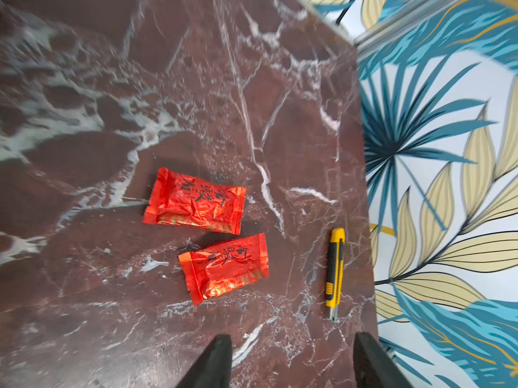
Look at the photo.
Compared with the jaws, the yellow utility knife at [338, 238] is off to the right.
Taken left-right from the claw, the red tea bag at [188, 200] is located 0.106 m to the left.
By my estimate, the red tea bag at [188, 200] is 0.242 m from the camera.
